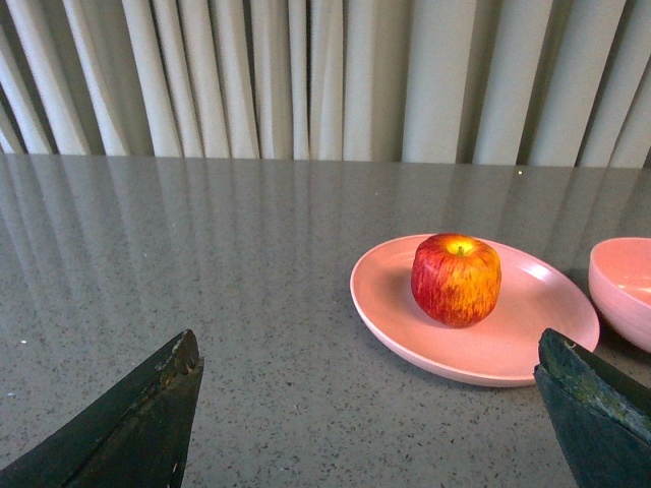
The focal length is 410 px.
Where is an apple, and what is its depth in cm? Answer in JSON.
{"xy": [456, 280], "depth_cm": 29.6}
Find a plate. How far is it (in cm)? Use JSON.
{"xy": [509, 351], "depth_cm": 30.9}
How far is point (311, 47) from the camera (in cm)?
63.3
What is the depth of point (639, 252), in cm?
36.6
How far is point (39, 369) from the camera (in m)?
0.290
